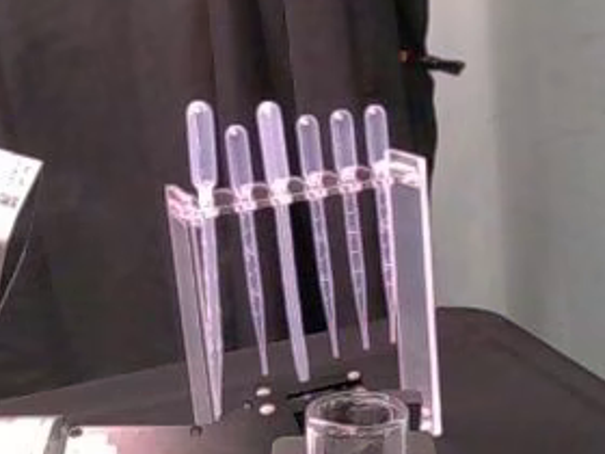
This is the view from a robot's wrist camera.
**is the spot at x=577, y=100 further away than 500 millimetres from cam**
yes

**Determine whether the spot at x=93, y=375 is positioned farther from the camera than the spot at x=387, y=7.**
yes

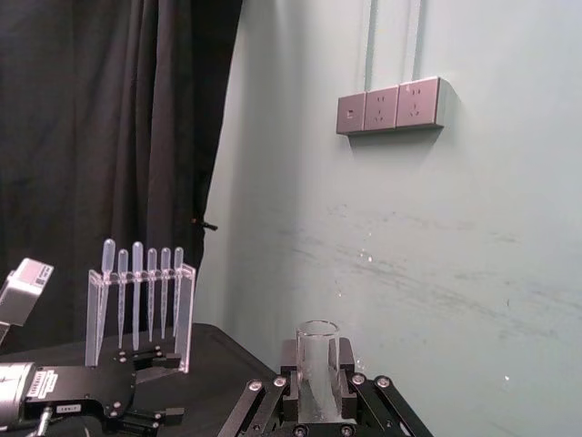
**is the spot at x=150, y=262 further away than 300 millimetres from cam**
yes

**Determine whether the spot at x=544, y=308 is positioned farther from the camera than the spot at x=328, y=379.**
yes

